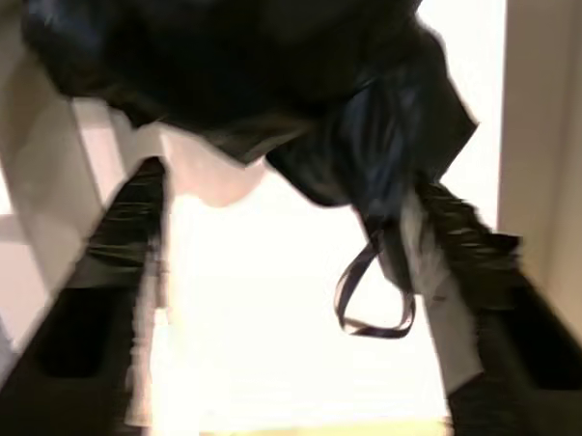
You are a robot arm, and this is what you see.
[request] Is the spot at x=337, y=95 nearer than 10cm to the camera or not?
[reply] no
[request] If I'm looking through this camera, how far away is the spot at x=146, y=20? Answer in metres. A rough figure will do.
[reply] Roughly 0.15m from the viewpoint.
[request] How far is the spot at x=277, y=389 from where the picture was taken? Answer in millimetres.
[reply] Approximately 368mm.
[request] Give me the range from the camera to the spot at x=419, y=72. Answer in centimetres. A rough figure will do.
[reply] The camera is 23cm from the spot at x=419, y=72.
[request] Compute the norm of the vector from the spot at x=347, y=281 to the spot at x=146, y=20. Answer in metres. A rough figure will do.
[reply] I get 0.20m.
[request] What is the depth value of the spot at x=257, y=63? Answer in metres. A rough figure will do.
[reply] 0.17m.
